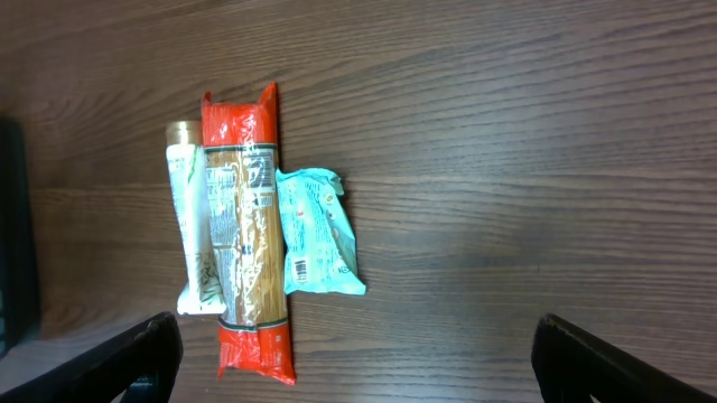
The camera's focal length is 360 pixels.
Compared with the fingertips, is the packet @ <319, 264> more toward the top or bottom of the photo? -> top
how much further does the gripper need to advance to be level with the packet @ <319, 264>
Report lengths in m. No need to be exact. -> 0.22m
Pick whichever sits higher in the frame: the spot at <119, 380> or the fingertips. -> the fingertips
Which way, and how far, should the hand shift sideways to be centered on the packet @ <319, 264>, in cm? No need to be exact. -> left by 4cm
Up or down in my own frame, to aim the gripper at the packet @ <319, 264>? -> down
